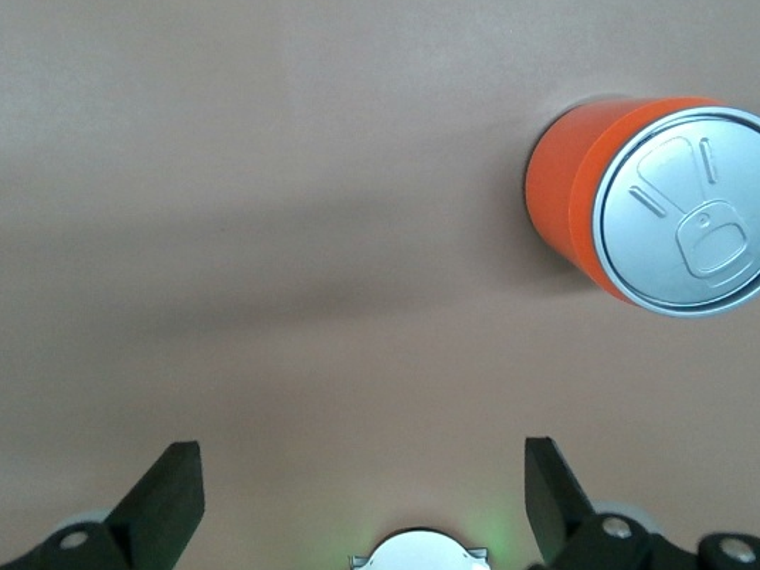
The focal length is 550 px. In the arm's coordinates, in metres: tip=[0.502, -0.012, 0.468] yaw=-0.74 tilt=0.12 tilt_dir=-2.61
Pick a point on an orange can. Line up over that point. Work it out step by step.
Orange can: at (672, 199)
Going straight down, the gripper lands at: (400, 205)
Offset right in the picture ~ 0.214 m
Offset up in the picture ~ 0.033 m
Picture right, in the arm's axes = (cos(yaw), sin(yaw)) = (cos(-0.74), sin(-0.74)) = (0.738, -0.674)
Picture up, in the arm's axes = (-sin(yaw), cos(yaw)) = (0.674, 0.738)
Move = offset right * picture right + offset up * picture up = 0.214 * (0.738, -0.674) + 0.033 * (0.674, 0.738) = (0.180, -0.120) m
Goal = tip + move = (0.502, -0.012) + (0.180, -0.120) = (0.682, -0.132) m
Distance to move = sqrt(0.180**2 + (-0.120)**2) = 0.216 m
Lined up before moving (within 0.02 m)? 0.216 >= 0.02, so no
